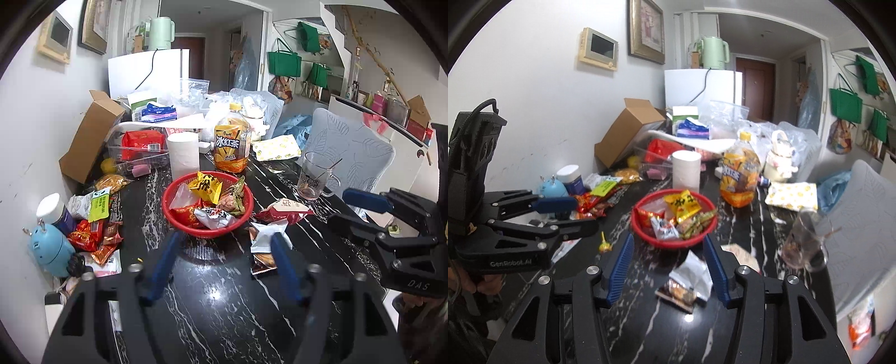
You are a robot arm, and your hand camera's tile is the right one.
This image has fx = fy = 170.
> I wonder if the yellow lollipop at (605, 245) is further away from the camera than the surface at (751, 213).
nope
> what's the real distance the surface at (588, 183) to the surface at (686, 108)
Round it. Say it as you would aloud.
twenty-two inches
> between the surface at (588, 183) and the red basket at (644, 236) which is further from camera
the surface at (588, 183)
> Need depth of the surface at (811, 217) from the camera. Round it. Say it as you would aloud.
ten inches
> In this photo, does the surface at (581, 76) lie less than 13 inches from the point the shot was taken from?
nope
> Judging from the image, how far is the surface at (751, 213) from the red basket at (644, 236)? Round it. Say it as you would aloud.
twelve inches
